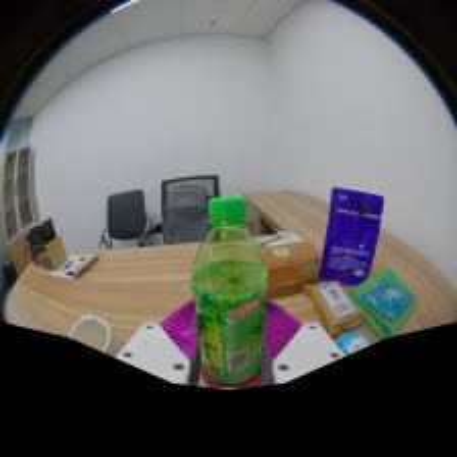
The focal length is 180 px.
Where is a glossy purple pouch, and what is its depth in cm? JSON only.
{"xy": [351, 233], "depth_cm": 29.1}
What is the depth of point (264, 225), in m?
0.893
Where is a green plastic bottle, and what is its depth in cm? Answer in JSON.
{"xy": [229, 286], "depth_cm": 9.3}
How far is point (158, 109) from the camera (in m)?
1.195
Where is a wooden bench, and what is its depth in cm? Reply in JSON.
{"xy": [123, 276], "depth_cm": 37.7}
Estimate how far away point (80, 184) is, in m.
1.257
